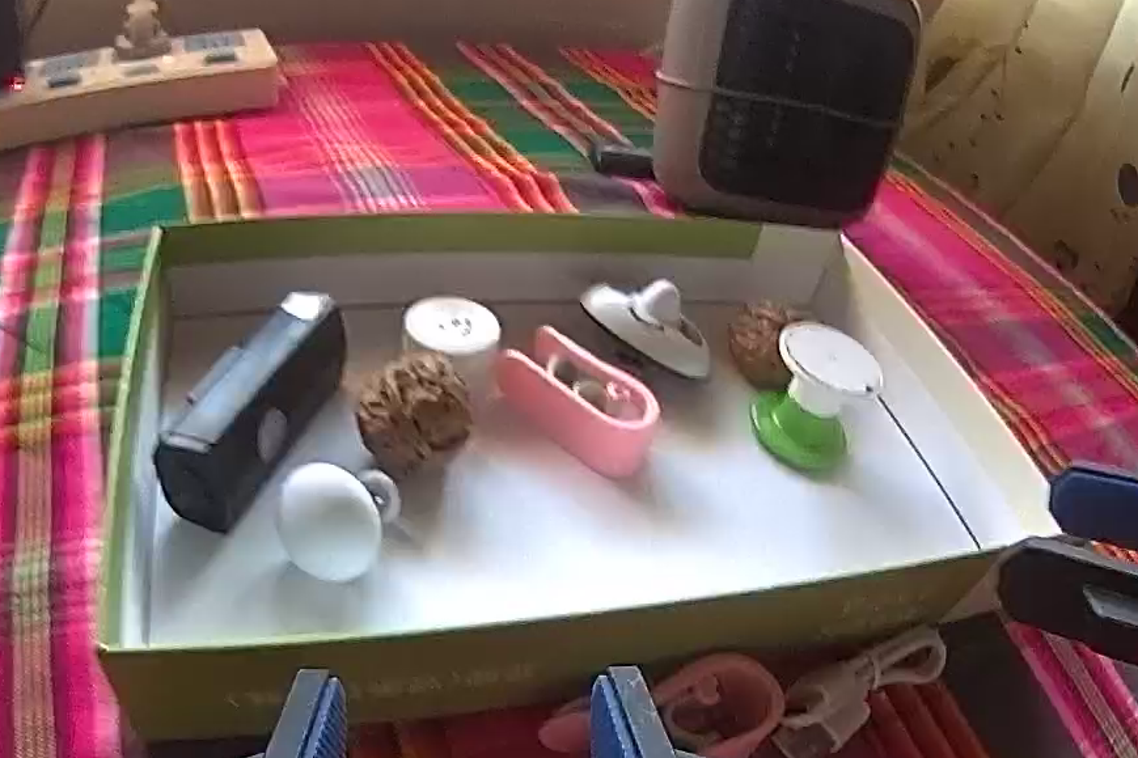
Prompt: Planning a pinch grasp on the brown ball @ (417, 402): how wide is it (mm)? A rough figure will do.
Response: About 28 mm.

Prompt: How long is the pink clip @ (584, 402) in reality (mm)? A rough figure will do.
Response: About 46 mm.

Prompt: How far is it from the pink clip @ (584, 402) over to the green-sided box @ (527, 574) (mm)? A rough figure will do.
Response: About 49 mm.

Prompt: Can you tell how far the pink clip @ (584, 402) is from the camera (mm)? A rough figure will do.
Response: About 210 mm.

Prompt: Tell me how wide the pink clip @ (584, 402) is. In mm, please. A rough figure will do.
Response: About 26 mm.

